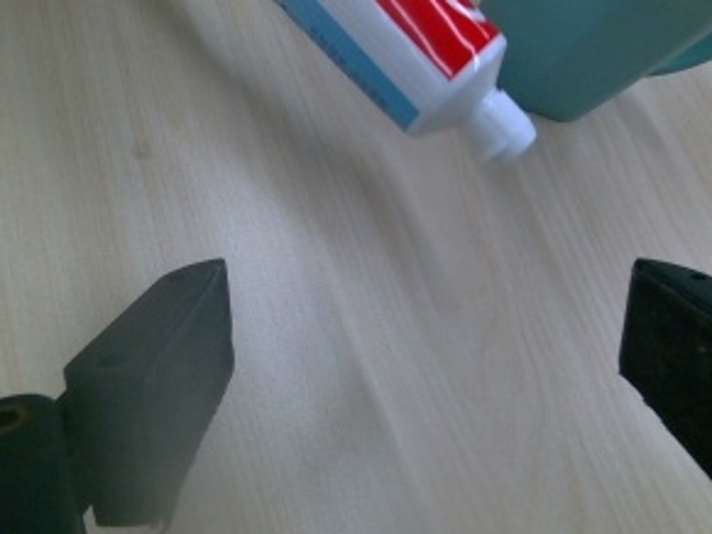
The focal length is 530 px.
Is point x=375, y=148 farther from the camera than point x=368, y=498, or is it the other way around?
Answer: point x=375, y=148
Is the mug located at x=617, y=25 farther from the camera than point x=507, y=57, or is it the other way around?
Answer: point x=507, y=57
Is point x=588, y=496 farther from the camera than point x=417, y=52, or is it the other way around?
Answer: point x=588, y=496
Is point x=236, y=383 farther from the camera than point x=605, y=439, or is it the other way around?
Answer: point x=605, y=439
How far are point x=417, y=52 and the mug located at x=617, y=25 from each other? (in inches)
Answer: 3.8
